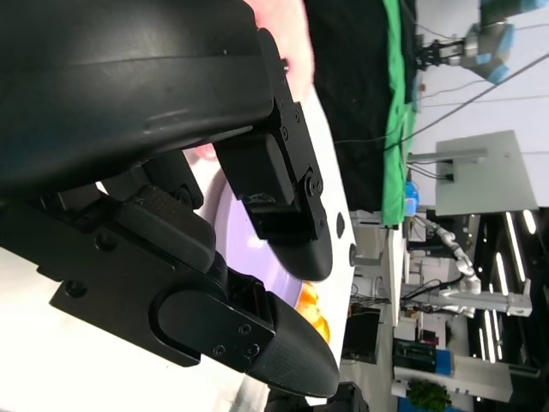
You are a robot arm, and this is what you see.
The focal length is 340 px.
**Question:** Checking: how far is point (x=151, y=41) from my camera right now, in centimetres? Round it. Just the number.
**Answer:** 6

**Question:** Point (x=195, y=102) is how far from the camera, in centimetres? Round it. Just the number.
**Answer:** 7

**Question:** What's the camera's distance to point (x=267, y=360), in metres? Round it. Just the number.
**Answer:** 0.09

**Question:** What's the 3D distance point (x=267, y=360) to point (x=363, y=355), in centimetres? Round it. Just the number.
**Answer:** 285

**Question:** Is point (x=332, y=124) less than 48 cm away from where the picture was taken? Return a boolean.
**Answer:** False

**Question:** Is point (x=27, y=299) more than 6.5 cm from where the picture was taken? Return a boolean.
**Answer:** True

